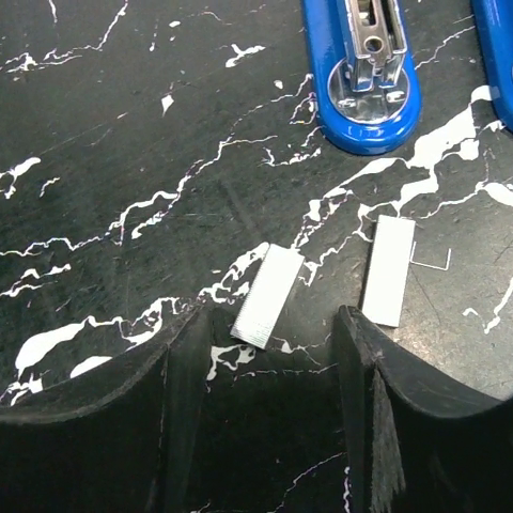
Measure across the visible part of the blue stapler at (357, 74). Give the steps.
Actual size: about 3.6 cm
Endpoints: (314, 81), (413, 66)
Size in the image = sqrt((413 - 314)^2 + (81 - 66)^2) = 100 px
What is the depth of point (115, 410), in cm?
6.7
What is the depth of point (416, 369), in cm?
9.1
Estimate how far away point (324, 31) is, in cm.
17.0
